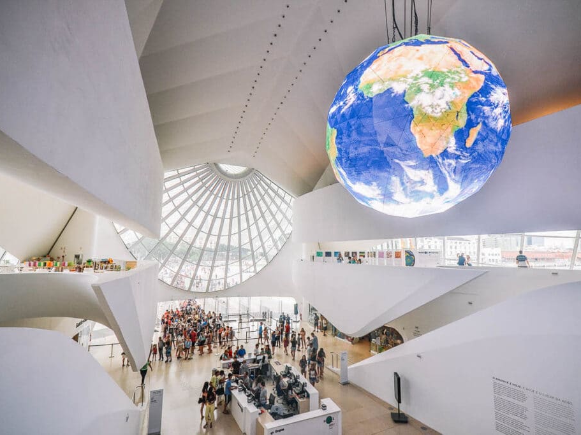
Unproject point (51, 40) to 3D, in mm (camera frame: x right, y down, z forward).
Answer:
(-1836, -1367, 2309)

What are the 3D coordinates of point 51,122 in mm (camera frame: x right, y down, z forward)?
(-1927, -771, 2431)

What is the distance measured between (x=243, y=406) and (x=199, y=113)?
10.1m

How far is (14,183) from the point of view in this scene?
27.2 ft

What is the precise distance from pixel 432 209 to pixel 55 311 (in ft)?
36.3

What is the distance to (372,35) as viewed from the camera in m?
8.18

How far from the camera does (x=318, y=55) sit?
9.32 m

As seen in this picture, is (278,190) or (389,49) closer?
(389,49)

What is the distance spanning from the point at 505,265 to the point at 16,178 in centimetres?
1304

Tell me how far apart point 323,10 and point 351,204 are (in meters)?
6.73

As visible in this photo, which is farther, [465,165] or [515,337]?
[515,337]

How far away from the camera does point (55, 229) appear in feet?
42.3

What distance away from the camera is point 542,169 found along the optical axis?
610cm

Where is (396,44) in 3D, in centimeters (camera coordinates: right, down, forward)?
(132, -215, 353)

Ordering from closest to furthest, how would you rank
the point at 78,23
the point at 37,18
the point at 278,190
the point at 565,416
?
1. the point at 37,18
2. the point at 78,23
3. the point at 565,416
4. the point at 278,190

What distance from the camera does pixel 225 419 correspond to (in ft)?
29.4

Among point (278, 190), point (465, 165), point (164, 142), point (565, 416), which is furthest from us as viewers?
point (278, 190)

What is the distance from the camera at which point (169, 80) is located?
29.8 ft

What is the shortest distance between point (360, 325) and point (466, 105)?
9.20m

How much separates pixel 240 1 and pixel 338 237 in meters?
9.01

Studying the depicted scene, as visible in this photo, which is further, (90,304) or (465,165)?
(90,304)

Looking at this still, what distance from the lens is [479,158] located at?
3.29 m

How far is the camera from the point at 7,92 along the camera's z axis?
1843 mm
